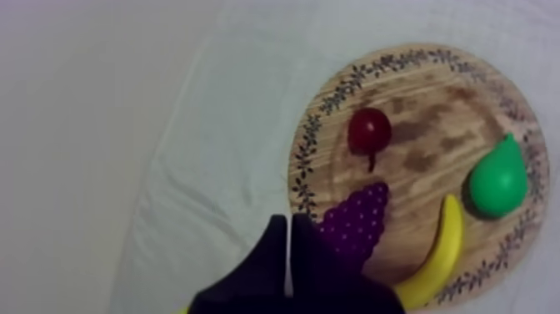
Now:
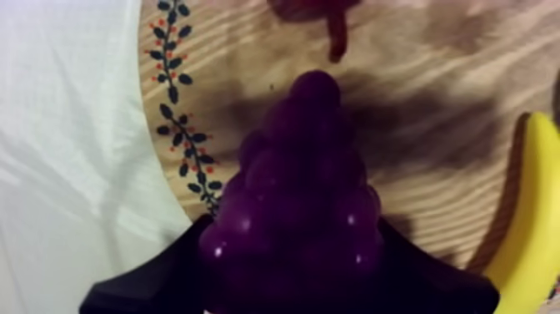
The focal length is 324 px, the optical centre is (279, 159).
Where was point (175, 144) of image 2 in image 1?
[299, 195]
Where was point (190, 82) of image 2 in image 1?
[312, 171]
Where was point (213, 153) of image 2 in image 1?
[316, 201]
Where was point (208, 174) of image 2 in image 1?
[312, 210]
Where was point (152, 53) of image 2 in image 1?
[296, 155]
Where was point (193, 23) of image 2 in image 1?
[317, 148]
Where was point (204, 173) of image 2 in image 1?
[310, 209]
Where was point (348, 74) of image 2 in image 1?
[375, 177]
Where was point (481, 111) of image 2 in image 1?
[426, 195]
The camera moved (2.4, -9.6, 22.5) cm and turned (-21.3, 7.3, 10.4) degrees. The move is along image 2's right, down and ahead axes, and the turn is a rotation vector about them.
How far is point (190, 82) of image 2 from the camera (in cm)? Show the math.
Same point in image 1: (312, 171)
Lens distortion: small
With the camera's turn undone = (312, 171) rotated by (21.3, -7.3, -10.4) degrees = (261, 44)
Parallax in x = 261 - 190 = 71 px
Pixels from centre = 261 - 279 = -18 px
Depth = (focal length * move right - pixels from centre * move ahead) / parallax = (324 * 2.4 - (-18) * 22.5) / 71 = (777.6 - (-405)) / 71 = 1182.6 / 71 = 16.7 cm
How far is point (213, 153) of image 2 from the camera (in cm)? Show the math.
Same point in image 1: (316, 201)
Lens distortion: small
With the camera's turn undone = (316, 201) rotated by (21.3, -7.3, -10.4) degrees = (271, 76)
Parallax in y = 76 - 153 = -77 px
Pixels from centre = 76 - 159 = -83 px
Depth = (focal length * move down - pixels from centre * move ahead) / parallax = (324 * (-9.6) - (-83) * 22.5) / (-77) = (-3110.4 - (-1867.5)) / (-77) = -1242.9 / (-77) = 16.1 cm
